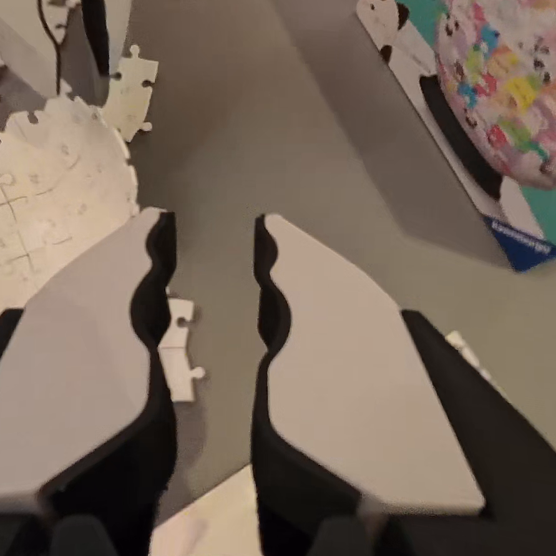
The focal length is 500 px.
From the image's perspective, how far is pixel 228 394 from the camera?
0.248 metres

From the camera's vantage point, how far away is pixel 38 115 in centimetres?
23.1

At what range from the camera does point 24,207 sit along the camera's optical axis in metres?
0.245

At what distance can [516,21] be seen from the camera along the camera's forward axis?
22.7 cm

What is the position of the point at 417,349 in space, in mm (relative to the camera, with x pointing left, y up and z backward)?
(-23, -12, -90)

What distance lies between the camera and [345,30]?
32.2 centimetres

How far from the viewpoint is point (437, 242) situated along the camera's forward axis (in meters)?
0.290

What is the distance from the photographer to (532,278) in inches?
11.53

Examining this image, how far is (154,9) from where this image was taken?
0.304 m

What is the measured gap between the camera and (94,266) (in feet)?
0.324

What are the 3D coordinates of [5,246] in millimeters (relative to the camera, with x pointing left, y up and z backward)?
(139, 16, -239)
